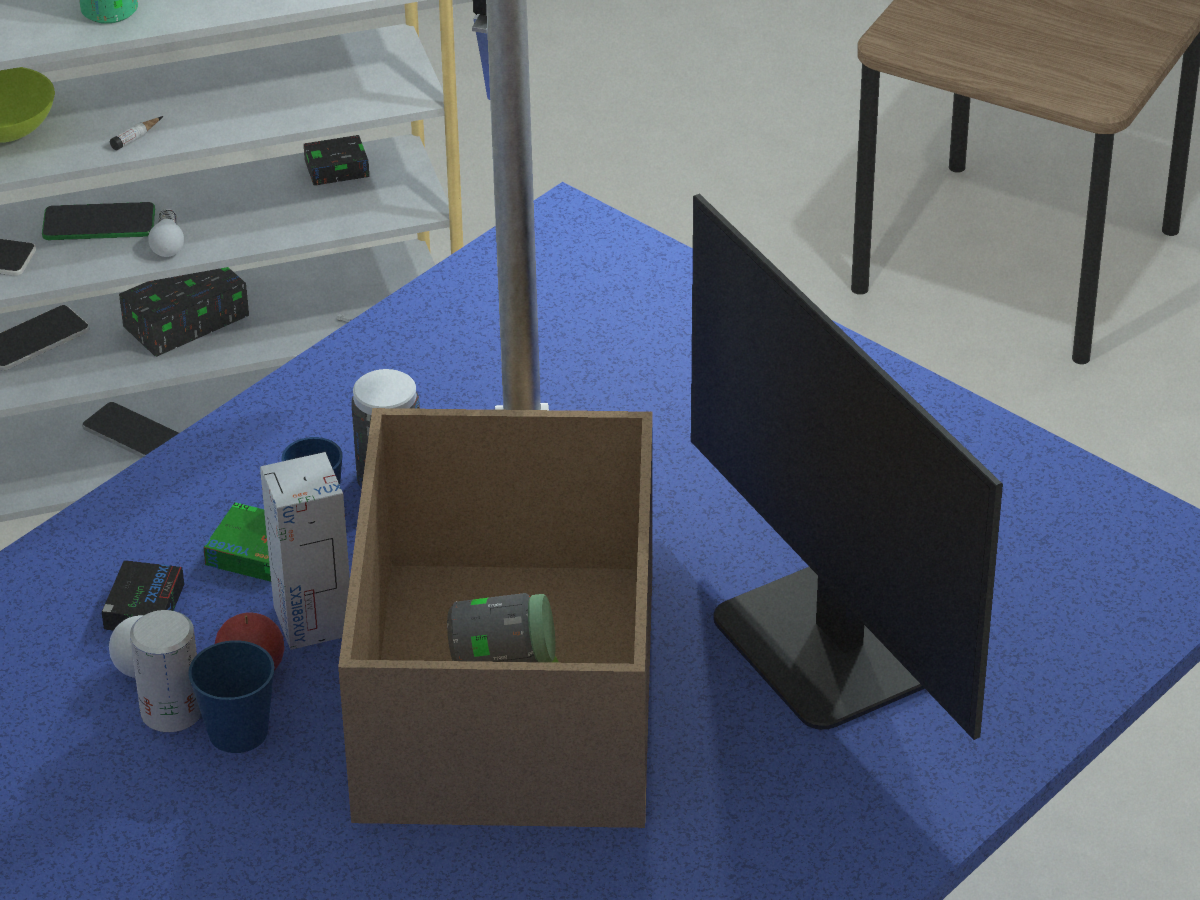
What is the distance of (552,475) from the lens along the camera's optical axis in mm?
3618

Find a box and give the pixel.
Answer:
(306, 548)

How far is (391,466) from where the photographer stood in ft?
11.865

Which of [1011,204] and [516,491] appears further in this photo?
[1011,204]

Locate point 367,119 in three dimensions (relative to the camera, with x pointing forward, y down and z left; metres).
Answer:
(4.678, -0.462, 0.325)

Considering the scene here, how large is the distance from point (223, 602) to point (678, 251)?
2.680 feet

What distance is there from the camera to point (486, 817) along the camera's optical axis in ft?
11.164

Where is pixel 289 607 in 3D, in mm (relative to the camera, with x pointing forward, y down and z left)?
(3572, 168, 332)

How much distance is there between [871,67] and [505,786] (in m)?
1.977

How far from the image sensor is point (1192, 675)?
15.296 ft

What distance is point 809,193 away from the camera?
5.549m

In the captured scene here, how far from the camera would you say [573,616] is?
364.4 centimetres

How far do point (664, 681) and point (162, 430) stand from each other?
1.683 meters

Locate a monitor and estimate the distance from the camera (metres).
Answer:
(838,500), 3.449 metres

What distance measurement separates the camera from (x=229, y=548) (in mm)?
3697

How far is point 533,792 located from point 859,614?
39.9 cm

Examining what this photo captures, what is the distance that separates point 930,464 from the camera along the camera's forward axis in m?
3.246

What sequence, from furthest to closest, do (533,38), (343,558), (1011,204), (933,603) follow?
(533,38)
(1011,204)
(343,558)
(933,603)

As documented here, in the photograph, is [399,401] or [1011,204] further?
[1011,204]
